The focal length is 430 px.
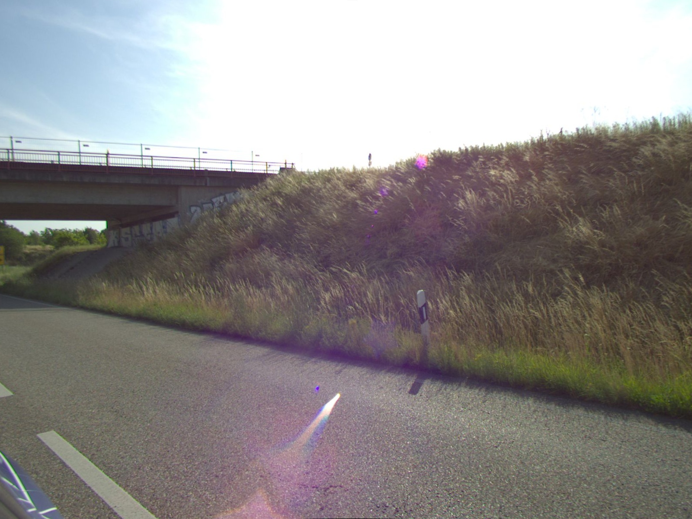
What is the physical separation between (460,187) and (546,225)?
4.26 meters

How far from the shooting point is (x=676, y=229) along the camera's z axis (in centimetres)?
853

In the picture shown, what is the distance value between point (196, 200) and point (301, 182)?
842 centimetres

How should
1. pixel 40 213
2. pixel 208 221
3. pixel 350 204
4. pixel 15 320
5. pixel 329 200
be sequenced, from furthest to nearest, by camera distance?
1. pixel 40 213
2. pixel 208 221
3. pixel 329 200
4. pixel 350 204
5. pixel 15 320

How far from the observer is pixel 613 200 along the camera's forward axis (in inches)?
407

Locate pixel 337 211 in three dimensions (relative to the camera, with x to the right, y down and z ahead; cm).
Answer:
(-31, -183, 1700)

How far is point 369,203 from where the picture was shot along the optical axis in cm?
1678

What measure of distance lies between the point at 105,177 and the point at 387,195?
750 inches

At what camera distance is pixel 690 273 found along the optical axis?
746 centimetres

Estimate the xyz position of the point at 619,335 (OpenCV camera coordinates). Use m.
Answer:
(4.00, 1.09, 6.23)

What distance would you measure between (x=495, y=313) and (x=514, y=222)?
4.53m

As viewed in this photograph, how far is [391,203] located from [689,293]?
1003 cm

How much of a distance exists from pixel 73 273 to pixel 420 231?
2755cm

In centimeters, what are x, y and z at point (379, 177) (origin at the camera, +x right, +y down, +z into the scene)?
(148, -343, 1850)

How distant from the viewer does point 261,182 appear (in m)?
29.2

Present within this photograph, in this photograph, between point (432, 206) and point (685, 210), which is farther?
point (432, 206)

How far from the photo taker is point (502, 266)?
10035mm

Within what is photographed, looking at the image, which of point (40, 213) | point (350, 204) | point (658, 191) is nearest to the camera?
point (658, 191)

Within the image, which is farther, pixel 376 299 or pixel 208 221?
pixel 208 221

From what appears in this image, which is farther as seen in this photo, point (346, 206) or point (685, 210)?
point (346, 206)

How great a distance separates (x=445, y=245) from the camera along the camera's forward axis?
11.6 m

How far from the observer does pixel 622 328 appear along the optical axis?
633cm

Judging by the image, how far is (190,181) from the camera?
91.5 feet
